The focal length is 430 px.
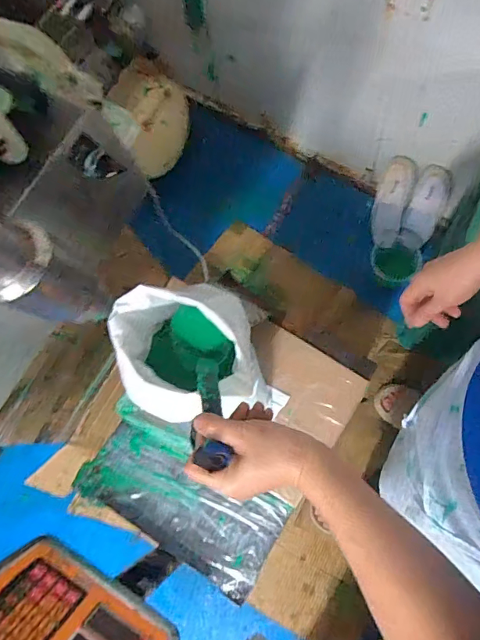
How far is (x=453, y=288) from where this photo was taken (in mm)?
470

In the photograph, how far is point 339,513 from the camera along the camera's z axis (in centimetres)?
33.7

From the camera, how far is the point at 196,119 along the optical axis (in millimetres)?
1251

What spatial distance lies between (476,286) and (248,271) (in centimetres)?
88.1

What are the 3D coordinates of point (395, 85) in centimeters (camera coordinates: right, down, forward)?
(36.7, -55.1, 97.2)

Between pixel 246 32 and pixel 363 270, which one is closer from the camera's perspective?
pixel 246 32

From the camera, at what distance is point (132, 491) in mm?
688

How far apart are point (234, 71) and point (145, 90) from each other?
256 mm

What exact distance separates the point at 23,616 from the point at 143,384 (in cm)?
30.5

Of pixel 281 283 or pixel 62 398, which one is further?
pixel 281 283

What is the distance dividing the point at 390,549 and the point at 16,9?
1.308m

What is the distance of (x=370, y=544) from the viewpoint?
0.315 m

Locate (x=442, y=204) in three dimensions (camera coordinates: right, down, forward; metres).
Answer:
(0.565, -0.324, 1.137)

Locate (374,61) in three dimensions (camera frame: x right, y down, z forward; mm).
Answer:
(309, -594, 957)

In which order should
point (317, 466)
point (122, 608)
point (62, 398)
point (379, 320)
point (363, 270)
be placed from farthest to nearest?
1. point (363, 270)
2. point (379, 320)
3. point (62, 398)
4. point (122, 608)
5. point (317, 466)

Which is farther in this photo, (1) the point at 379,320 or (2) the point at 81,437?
(1) the point at 379,320

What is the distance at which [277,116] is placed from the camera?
1321mm

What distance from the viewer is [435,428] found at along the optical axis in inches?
19.18

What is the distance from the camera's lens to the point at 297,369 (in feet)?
2.282

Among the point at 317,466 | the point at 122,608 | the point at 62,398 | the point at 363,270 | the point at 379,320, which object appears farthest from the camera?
the point at 363,270

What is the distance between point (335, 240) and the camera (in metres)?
1.333

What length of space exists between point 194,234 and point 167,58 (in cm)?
48.0

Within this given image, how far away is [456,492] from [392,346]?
0.776 m
